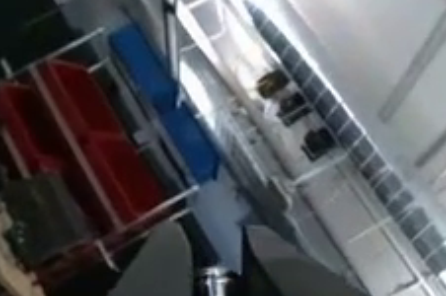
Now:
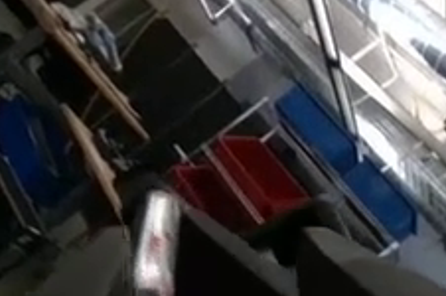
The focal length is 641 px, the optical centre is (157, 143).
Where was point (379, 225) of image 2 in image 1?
[186, 168]
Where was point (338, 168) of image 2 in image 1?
[157, 109]
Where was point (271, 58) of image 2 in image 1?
out of view
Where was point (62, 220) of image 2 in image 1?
out of view
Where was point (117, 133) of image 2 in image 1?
out of view
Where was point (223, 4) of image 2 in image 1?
out of view
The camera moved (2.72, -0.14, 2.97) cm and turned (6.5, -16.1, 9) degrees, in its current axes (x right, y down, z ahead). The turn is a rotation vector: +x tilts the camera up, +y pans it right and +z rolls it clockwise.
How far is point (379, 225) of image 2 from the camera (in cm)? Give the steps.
Match in image 1: (186, 168)
Lens distortion: small
Corrected for the turn = (186, 168) rotated by (-6.5, 16.1, -9) degrees = (385, 225)
Shift in x = 385 - 379 = 6 px, too small to triangulate
Estimated depth ≈ 355.7 cm
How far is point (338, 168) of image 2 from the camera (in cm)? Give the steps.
Match in image 1: (157, 109)
Lens distortion: small
Corrected for the turn = (157, 109) rotated by (-6.5, 16.1, -9) degrees = (342, 168)
Shift in x = 342 - 338 = 4 px, too small to triangulate
Estimated depth ≈ 373.9 cm
